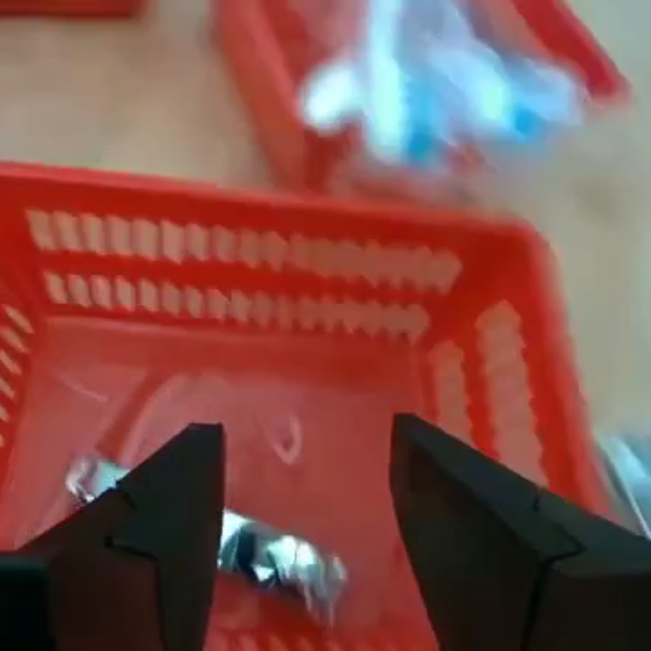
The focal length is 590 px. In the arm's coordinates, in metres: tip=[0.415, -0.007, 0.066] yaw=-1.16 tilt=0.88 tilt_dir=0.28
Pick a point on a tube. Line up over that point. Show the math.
Tube: pixel (273, 554)
Where the gripper would land: (251, 515)
Offset right in the image: about 0.006 m
Offset up in the image: about -0.010 m
Image right, in the arm's axes = (cos(yaw), sin(yaw)) = (cos(-1.16), sin(-1.16)) = (0.399, -0.917)
Image up, in the arm's axes = (-sin(yaw), cos(yaw)) = (0.917, 0.399)
Move = offset right * image right + offset up * image up = 0.006 * (0.399, -0.917) + (-0.010) * (0.917, 0.399) = (-0.007, -0.009) m
New position = tip + move = (0.415, -0.007) + (-0.007, -0.009) = (0.408, -0.016) m
Length of the move = sqrt((-0.007)^2 + (-0.009)^2) = 0.011 m
Lined up before the move (within 0.02 m)? 0.011 < 0.02, so yes
